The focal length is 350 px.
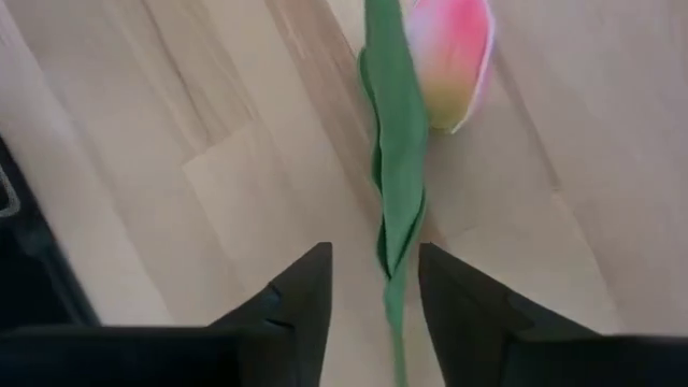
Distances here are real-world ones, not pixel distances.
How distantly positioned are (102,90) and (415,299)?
0.176 metres

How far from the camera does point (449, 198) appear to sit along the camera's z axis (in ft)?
0.463

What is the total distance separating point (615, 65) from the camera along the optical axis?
121mm

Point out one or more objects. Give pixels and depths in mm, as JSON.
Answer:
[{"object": "pink tulip", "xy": [452, 54], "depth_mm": 105}]

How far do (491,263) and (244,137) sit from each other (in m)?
0.118

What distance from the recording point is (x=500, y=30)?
0.415 feet

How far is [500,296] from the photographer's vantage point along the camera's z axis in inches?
2.78

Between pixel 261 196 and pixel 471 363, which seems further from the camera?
pixel 261 196

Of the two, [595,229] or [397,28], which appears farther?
[595,229]

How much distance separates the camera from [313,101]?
0.146m

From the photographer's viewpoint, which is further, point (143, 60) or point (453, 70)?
point (143, 60)

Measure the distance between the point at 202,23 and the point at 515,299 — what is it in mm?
157

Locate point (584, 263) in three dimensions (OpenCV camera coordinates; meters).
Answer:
(0.092, 0.026, 0.134)

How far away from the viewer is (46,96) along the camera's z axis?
174 mm

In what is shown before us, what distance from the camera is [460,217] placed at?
0.141m

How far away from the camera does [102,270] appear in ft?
0.612

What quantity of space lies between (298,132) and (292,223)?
0.132 ft

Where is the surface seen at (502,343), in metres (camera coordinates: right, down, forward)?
(0.027, 0.026, 0.060)
